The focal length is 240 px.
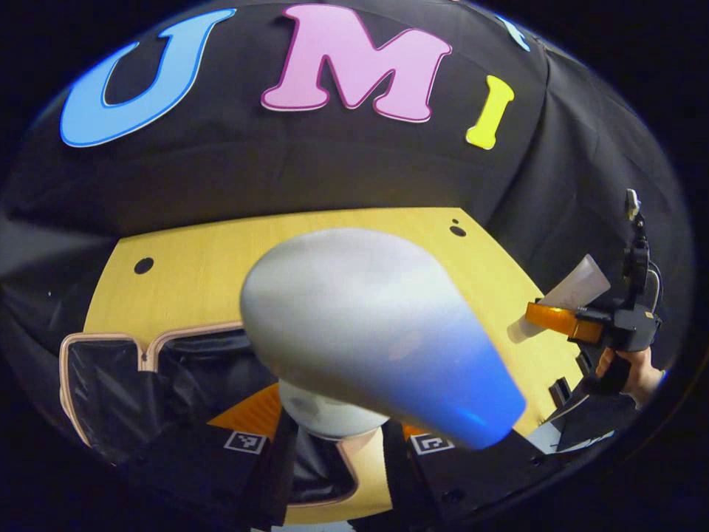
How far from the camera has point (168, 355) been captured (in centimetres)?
23.7

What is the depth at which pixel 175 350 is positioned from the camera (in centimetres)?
24.6

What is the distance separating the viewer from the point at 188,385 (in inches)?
9.11

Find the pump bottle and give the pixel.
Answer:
[378,333]

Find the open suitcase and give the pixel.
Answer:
[112, 369]

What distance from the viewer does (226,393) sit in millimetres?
249
